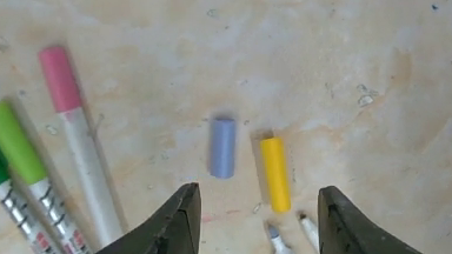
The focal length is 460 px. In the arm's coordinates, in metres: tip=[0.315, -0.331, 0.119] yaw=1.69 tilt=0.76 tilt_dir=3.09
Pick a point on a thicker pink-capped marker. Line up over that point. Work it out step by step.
Thicker pink-capped marker: at (55, 61)
Where the gripper would land: (236, 153)
Offset right in the image ≈ -0.087 m
Offset up in the image ≈ 0.049 m
Image right, in the arm's axes = (cos(yaw), sin(yaw)) = (cos(1.69), sin(1.69)) = (-0.119, 0.993)
Image up, in the arm's axes = (-sin(yaw), cos(yaw)) = (-0.993, -0.119)
Move = offset right × image right + offset up × image up = -0.087 × (-0.119, 0.993) + 0.049 × (-0.993, -0.119) = (-0.038, -0.092) m
Goal = tip + move = (0.315, -0.331) + (-0.038, -0.092) = (0.277, -0.423) m
Length of the move = √((-0.038)² + (-0.092)²) = 0.100 m
Lined up before moving (within 0.02 m)? 0.100 ≥ 0.02, so no
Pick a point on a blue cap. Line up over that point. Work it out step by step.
Blue cap: at (223, 127)
Where the gripper would land: (236, 153)
Offset right in the image ≈ -0.006 m
Offset up in the image ≈ 0.014 m
Image right, in the arm's axes = (cos(yaw), sin(yaw)) = (cos(1.69), sin(1.69)) = (-0.119, 0.993)
Image up, in the arm's axes = (-sin(yaw), cos(yaw)) = (-0.993, -0.119)
Move = offset right × image right + offset up × image up = -0.006 × (-0.119, 0.993) + 0.014 × (-0.993, -0.119) = (-0.013, -0.008) m
Goal = tip + move = (0.315, -0.331) + (-0.013, -0.008) = (0.302, -0.339) m
Length of the move = √((-0.013)² + (-0.008)²) = 0.015 m
Lined up before moving (within 0.02 m)? 0.015 < 0.02, so yes
